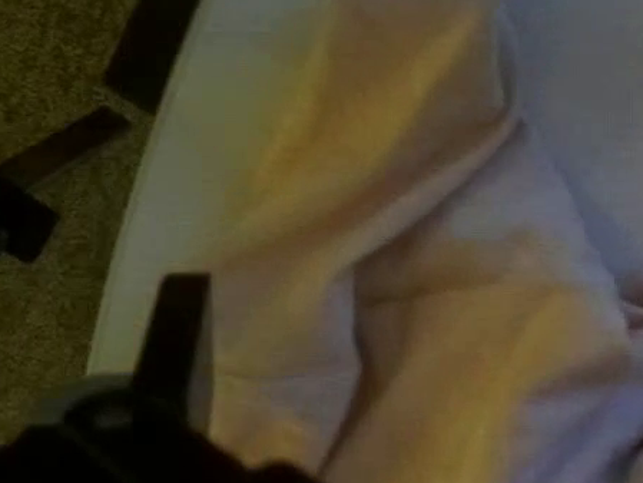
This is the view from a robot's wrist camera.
Operator: Which is the far one, the point at column 249, row 211 or the point at column 88, row 191?
Robot: the point at column 88, row 191
Operator: Range to the point at column 261, row 218?
Robot: approx. 276 mm
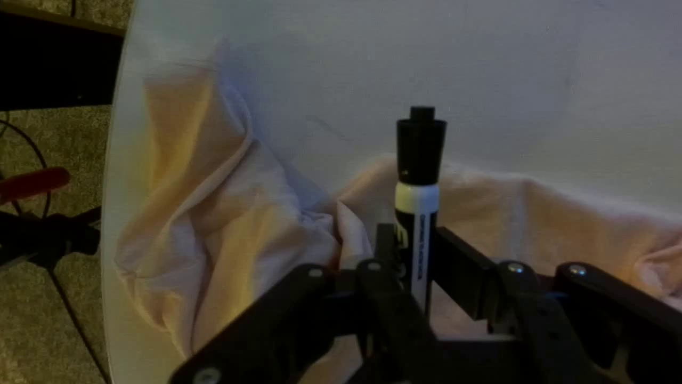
Operator: Which is the far one, the point at column 379, row 55 or the point at column 497, row 311?
Robot: the point at column 379, row 55
Operator: Range to the point at column 40, row 140?
Robot: approx. 1045 mm
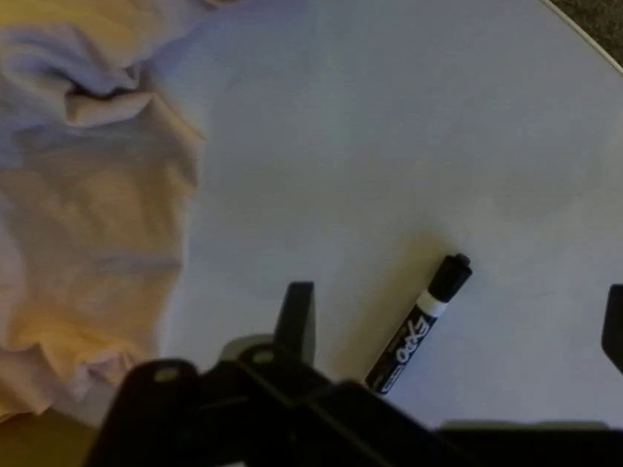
Operator: Which is the far one, the point at column 414, row 325 or the point at column 13, row 40?
Robot: the point at column 414, row 325
Operator: Range to the point at column 602, row 135?
Robot: approx. 274 mm
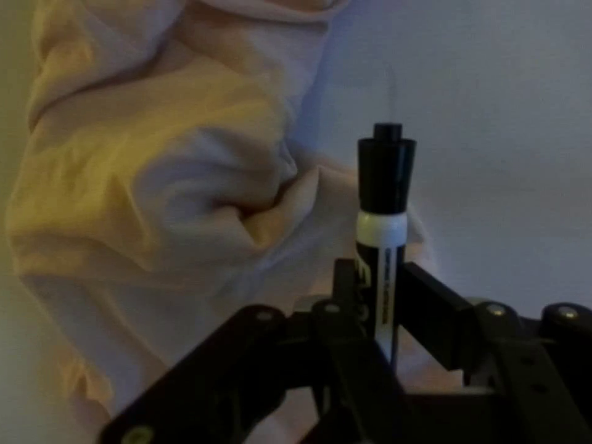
Operator: Range to the point at column 457, row 246?
Robot: approx. 207 mm
